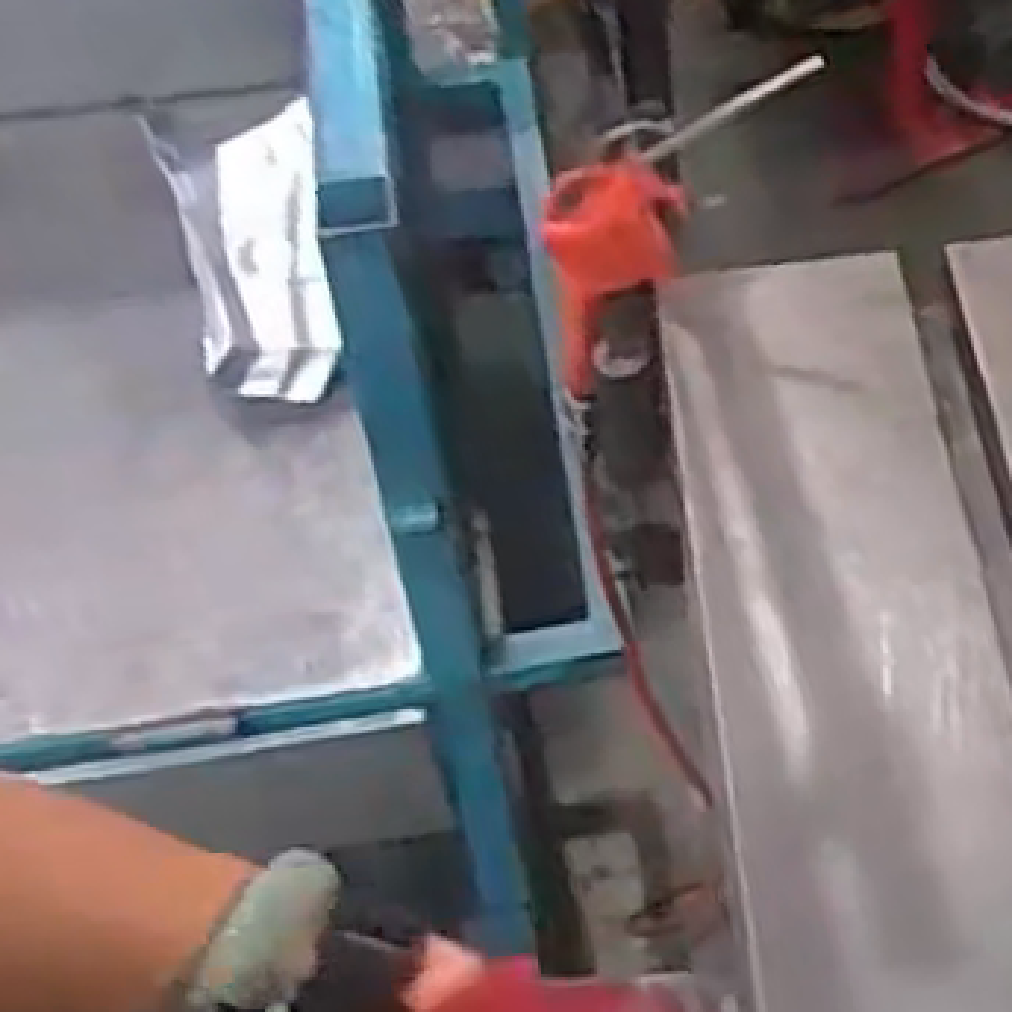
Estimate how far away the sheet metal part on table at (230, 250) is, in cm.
125.6
